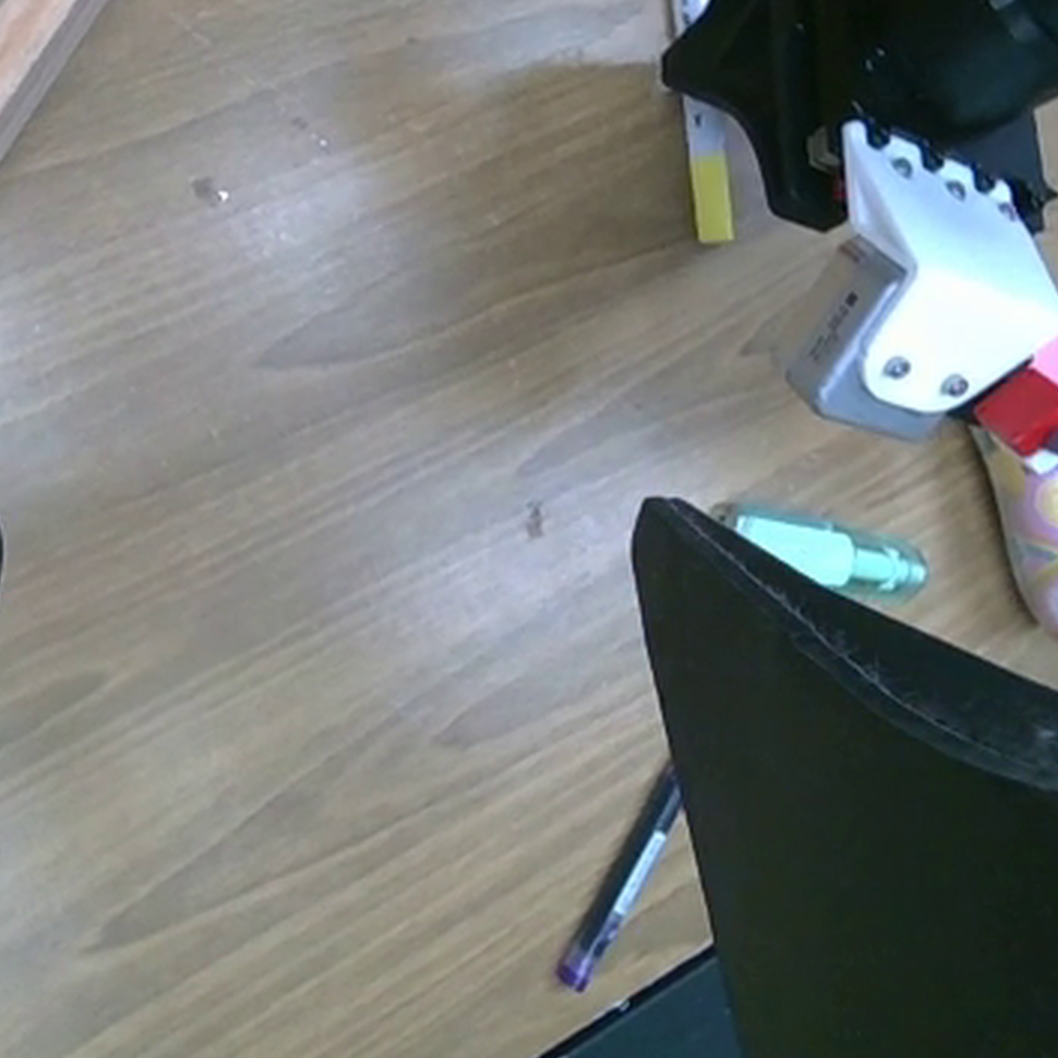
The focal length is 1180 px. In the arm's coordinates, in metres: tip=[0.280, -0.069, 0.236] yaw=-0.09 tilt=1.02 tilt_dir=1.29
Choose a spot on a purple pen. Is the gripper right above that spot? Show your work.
Purple pen: pixel (615, 897)
Spot straight below the gripper: (133, 514)
Gap right in the image ≈ 0.161 m
Gap up in the image ≈ -0.127 m
Image right, in the arm's axes = (cos(yaw), sin(yaw)) = (cos(-0.09), sin(-0.09)) = (0.996, -0.090)
Image up, in the arm's axes = (-sin(yaw), cos(yaw)) = (0.090, 0.996)
Move = gap right × image right + gap up × image up = 0.161 × (0.996, -0.090) + (-0.127) × (0.090, 0.996) = (0.149, -0.141) m
New position = tip + move = (0.280, -0.069) + (0.149, -0.141) = (0.429, -0.210) m
Distance to move = √(0.149² + (-0.141)²) = 0.205 m
Lined up (within 0.02 m)? 0.205 ≥ 0.02, so no
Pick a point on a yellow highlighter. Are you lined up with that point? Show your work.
Yellow highlighter: pixel (708, 178)
Spot straight below the gripper: (133, 514)
Gap right in the image ≈ 0.201 m
Gap up in the image ≈ 0.121 m
Image right, in the arm's axes = (cos(yaw), sin(yaw)) = (cos(-0.09), sin(-0.09)) = (0.996, -0.090)
Image up, in the arm's axes = (-sin(yaw), cos(yaw)) = (0.090, 0.996)
Move = gap right × image right + gap up × image up = 0.201 × (0.996, -0.090) + 0.121 × (0.090, 0.996) = (0.211, 0.102) m
New position = tip + move = (0.280, -0.069) + (0.211, 0.102) = (0.491, 0.033) m
Distance to move = √(0.211² + 0.102²) = 0.234 m
Lined up (within 0.02 m)? 0.234 ≥ 0.02, so no
